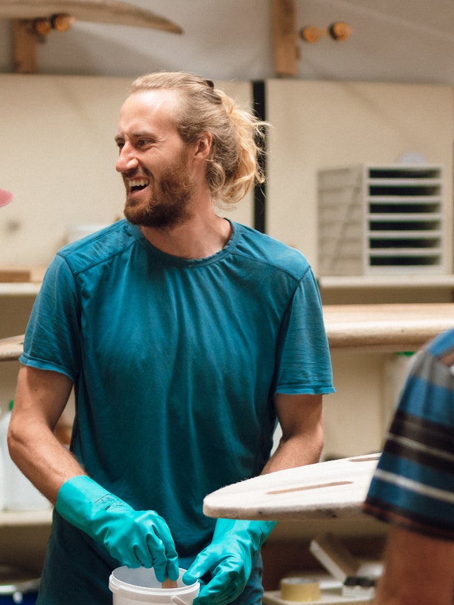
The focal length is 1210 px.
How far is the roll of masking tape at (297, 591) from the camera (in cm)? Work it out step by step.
Endpoints: (279, 589), (320, 589)
Actual size ~ 12.2 cm
Size in the image = 320 - 279 = 41 px
Depth = focal length * actual size / size in the image = 1210 * 12.2 / 41 = 360.0 cm
